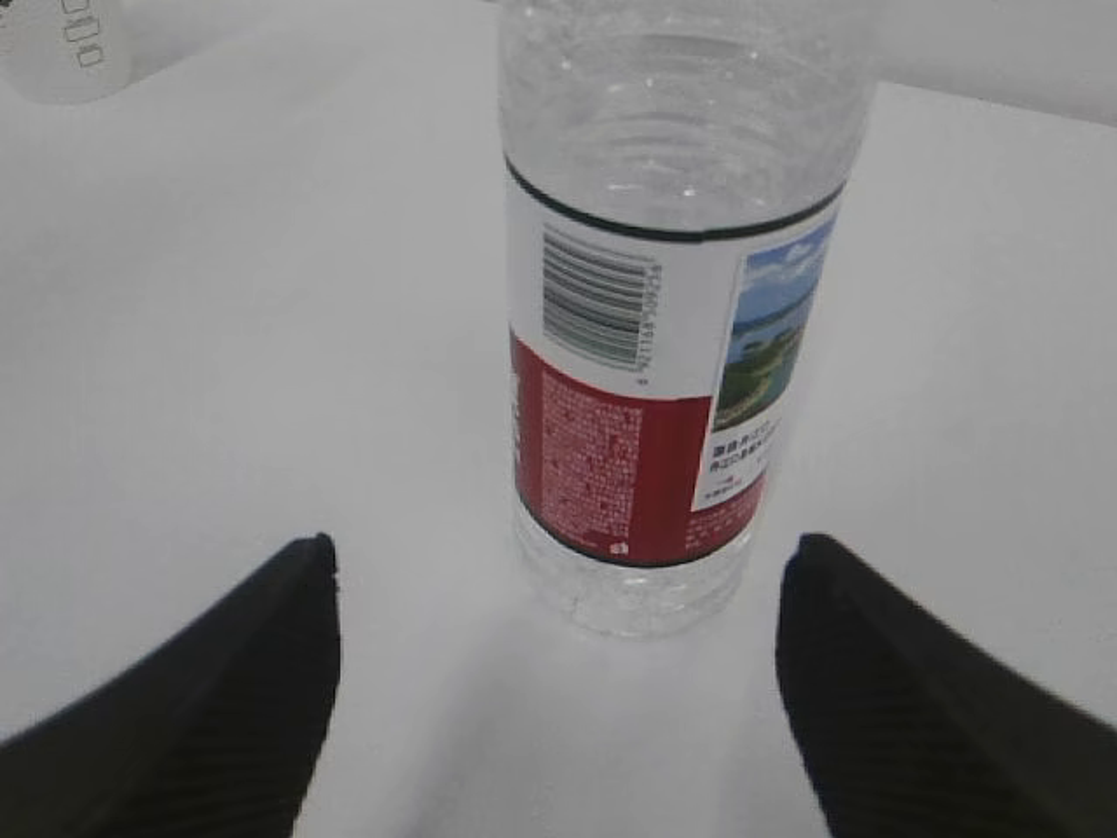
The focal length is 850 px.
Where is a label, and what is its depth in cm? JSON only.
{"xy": [657, 339], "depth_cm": 15.7}
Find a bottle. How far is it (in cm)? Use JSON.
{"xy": [681, 131], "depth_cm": 13.8}
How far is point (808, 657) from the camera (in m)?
0.106
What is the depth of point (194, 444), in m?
0.277
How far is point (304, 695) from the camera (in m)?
0.100
